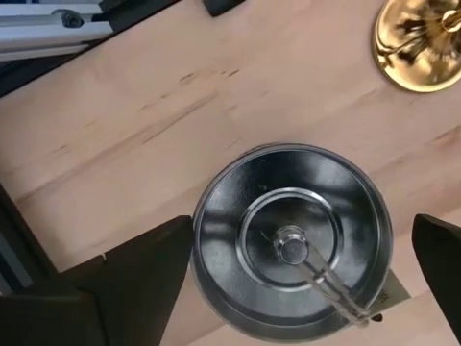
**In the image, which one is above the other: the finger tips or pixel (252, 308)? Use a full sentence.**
In the image, the finger tips are above pixel (252, 308).

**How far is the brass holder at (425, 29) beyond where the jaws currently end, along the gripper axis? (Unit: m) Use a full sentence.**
In the gripper's forward direction, the gap from the tips to the brass holder at (425, 29) measures 0.110 meters.

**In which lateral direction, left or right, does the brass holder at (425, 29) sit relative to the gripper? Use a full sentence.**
From the hand's current position, the brass holder at (425, 29) is to the right.

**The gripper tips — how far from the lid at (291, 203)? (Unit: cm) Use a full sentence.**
Distance from the claw tips to the lid at (291, 203) is estimated at 1.2 centimeters.

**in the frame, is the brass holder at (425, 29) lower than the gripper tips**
No.

